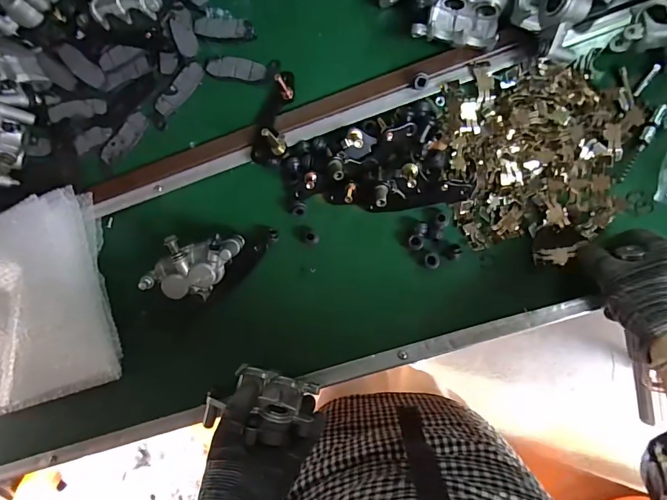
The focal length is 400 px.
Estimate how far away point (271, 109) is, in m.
0.429
